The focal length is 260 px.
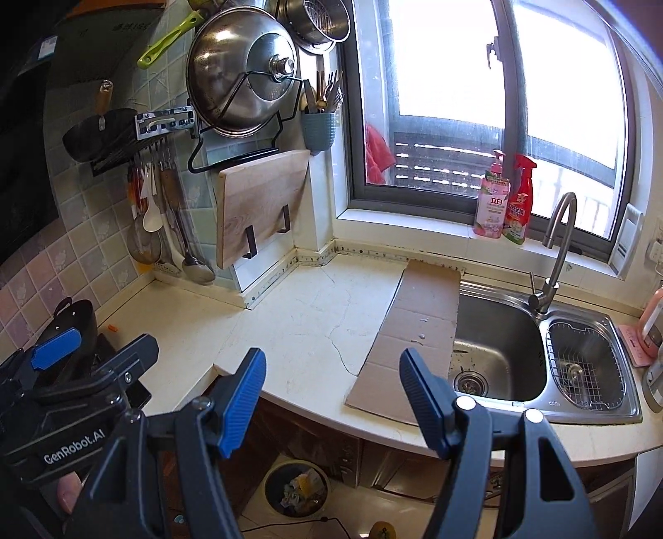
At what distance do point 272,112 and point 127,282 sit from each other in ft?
2.53

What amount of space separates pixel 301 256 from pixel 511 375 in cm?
76.5

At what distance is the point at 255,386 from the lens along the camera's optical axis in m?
0.10

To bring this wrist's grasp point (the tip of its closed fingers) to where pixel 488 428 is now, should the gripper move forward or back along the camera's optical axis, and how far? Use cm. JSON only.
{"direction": "back", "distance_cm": 6.8}

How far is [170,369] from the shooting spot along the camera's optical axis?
471mm

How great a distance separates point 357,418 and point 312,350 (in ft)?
0.59

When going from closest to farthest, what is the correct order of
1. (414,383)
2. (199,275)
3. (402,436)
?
(414,383), (402,436), (199,275)

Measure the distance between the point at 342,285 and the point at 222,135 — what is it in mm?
489

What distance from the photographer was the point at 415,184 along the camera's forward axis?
2.632 feet

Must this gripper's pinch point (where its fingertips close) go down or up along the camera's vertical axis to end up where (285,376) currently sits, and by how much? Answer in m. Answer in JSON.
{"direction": "down", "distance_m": 0.143}

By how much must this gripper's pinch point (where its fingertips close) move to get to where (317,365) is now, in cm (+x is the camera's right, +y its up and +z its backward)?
(-3.1, -12.5, -35.3)

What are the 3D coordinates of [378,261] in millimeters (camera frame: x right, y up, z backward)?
(149, 73, -796)

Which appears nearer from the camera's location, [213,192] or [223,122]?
[223,122]

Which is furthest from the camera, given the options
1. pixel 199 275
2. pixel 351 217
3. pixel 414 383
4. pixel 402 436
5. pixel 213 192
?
pixel 351 217

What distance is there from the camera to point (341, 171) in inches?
30.88

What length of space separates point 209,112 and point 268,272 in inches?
18.20

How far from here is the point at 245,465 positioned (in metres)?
0.69

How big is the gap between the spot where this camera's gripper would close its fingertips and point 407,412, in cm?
32.5

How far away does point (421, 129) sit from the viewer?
0.68 metres

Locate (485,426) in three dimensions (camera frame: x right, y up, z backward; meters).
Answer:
(0.050, -0.047, -0.061)

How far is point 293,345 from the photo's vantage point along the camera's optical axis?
1.739 feet

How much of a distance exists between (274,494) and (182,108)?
119.2cm

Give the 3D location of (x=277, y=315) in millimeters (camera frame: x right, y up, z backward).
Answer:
(-137, -78, -615)

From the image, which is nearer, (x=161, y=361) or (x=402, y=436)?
(x=402, y=436)

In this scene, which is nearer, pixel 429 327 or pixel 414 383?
pixel 414 383

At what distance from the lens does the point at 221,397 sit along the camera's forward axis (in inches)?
3.22

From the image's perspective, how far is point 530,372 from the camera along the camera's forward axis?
1.548ft
